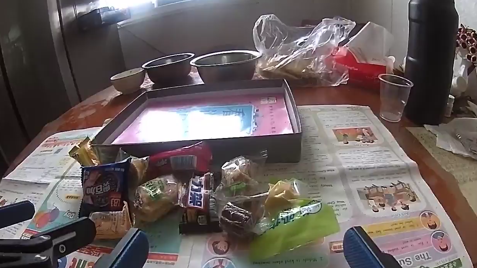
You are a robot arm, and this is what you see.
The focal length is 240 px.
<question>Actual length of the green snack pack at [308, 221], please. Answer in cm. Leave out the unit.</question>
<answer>6.9</answer>
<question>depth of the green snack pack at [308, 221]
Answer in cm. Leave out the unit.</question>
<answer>17.7</answer>
